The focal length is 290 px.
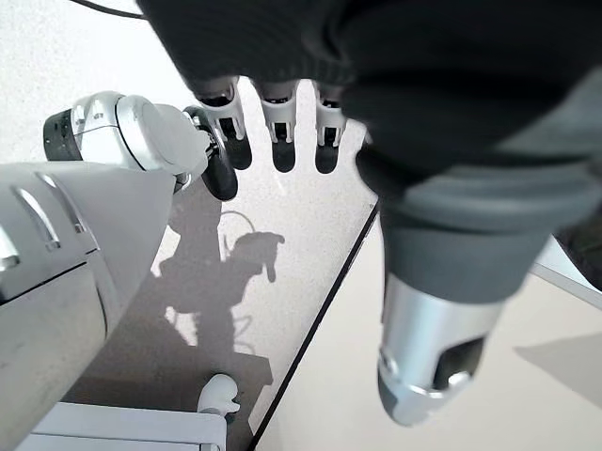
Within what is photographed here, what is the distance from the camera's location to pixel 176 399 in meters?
0.84

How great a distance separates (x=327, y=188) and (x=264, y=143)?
197 mm

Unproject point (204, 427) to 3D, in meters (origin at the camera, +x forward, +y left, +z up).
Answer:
(0.713, 0.219, -0.436)

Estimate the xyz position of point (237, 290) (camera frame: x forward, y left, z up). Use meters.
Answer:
(0.799, 0.159, -0.116)

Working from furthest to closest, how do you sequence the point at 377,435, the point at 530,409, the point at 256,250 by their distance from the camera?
the point at 256,250 → the point at 377,435 → the point at 530,409

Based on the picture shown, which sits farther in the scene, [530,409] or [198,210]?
[198,210]

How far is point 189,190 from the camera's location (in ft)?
2.33

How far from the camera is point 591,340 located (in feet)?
1.09

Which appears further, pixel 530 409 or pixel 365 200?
pixel 365 200

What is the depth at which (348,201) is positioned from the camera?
0.79 metres

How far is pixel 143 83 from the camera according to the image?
0.61 m

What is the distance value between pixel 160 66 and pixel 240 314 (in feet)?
2.00

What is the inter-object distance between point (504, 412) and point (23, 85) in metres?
0.98

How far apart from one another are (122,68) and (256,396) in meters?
0.89

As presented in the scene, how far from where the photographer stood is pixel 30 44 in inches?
21.84

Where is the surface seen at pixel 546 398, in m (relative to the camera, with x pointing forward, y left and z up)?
(0.351, -0.303, -0.181)

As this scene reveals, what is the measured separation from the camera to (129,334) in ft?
2.53

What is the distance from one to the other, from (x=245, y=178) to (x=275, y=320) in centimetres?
40.7

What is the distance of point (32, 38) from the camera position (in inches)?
21.75

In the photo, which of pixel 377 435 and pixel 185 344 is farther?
pixel 185 344

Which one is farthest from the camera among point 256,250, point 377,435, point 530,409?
point 256,250

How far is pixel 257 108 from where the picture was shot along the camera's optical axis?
683 mm

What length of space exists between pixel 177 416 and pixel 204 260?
0.38 m
